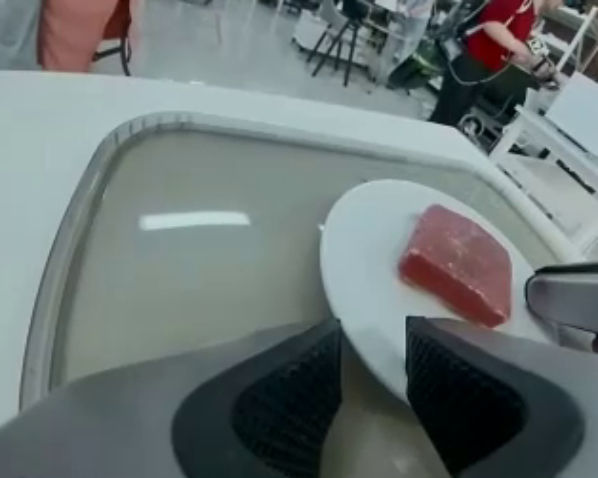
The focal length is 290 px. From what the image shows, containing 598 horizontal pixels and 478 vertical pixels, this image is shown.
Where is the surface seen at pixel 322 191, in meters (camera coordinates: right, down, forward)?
(0.015, -0.031, 0.191)

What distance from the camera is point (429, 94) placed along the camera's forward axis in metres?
3.253

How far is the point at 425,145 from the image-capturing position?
29.2cm

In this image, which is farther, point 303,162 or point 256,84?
point 256,84

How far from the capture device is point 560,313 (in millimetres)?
120

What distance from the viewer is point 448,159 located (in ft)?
0.909

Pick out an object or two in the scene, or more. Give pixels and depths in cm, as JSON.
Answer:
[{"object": "plate", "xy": [374, 254], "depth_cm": 14.7}, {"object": "meat", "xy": [456, 263], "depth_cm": 13.6}]

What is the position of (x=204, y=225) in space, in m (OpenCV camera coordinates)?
(-0.047, -0.006, 0.148)

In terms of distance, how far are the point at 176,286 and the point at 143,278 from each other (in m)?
0.014

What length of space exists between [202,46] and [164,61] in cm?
52.4

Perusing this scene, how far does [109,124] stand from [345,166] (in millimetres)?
169

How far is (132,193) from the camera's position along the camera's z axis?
145mm

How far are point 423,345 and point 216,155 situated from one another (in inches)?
6.28

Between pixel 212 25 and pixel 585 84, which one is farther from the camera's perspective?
pixel 212 25

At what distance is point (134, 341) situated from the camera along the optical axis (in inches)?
4.18

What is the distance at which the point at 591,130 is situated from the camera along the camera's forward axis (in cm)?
67.6

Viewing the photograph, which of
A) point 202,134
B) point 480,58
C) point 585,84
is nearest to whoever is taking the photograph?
point 202,134

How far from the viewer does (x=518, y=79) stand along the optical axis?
2.236 meters
